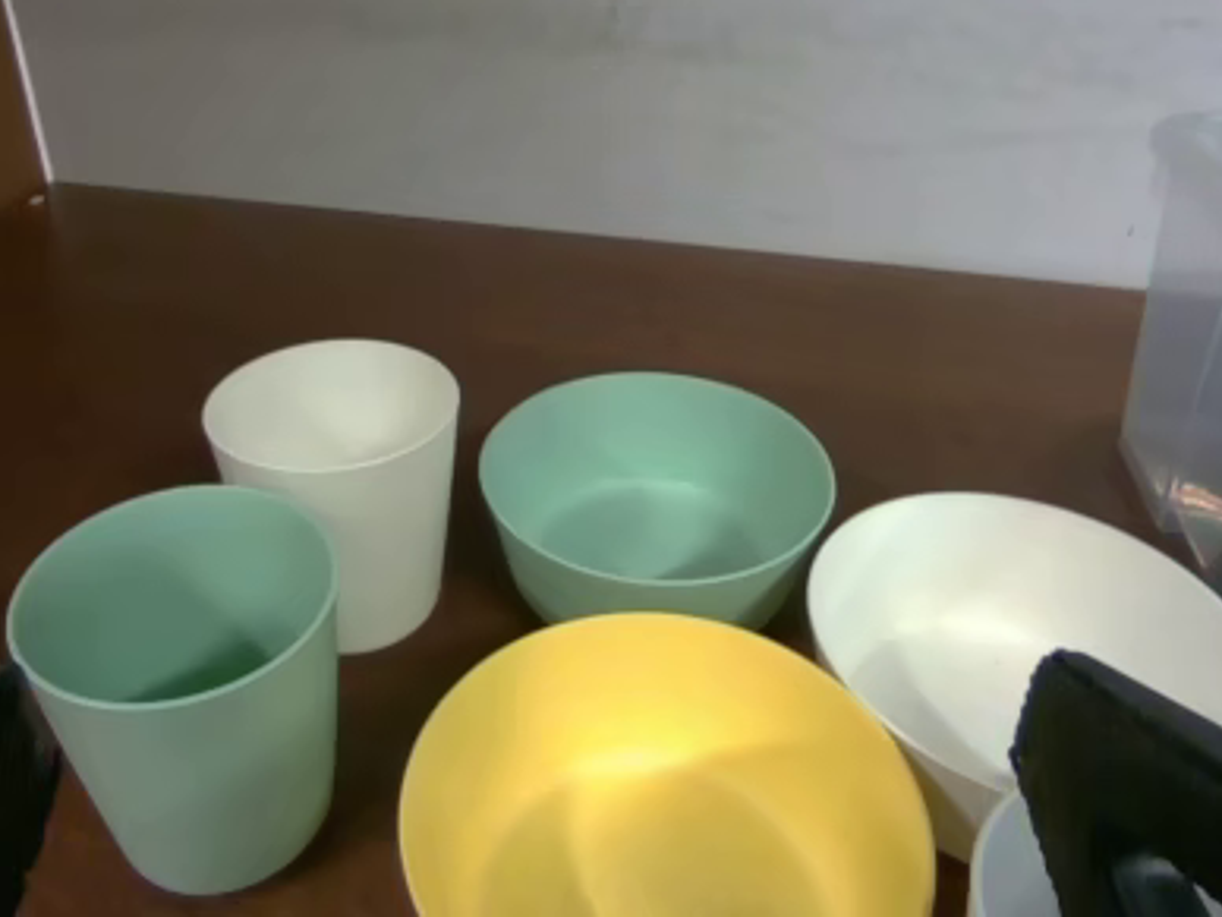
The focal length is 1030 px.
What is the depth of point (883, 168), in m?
0.582
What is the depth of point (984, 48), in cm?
54.1
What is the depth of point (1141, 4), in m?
0.512
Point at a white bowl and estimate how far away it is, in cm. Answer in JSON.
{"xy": [965, 581], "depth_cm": 34.1}
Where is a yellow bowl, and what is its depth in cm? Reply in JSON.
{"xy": [656, 776], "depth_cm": 28.7}
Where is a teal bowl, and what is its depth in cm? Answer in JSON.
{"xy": [656, 480], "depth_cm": 41.0}
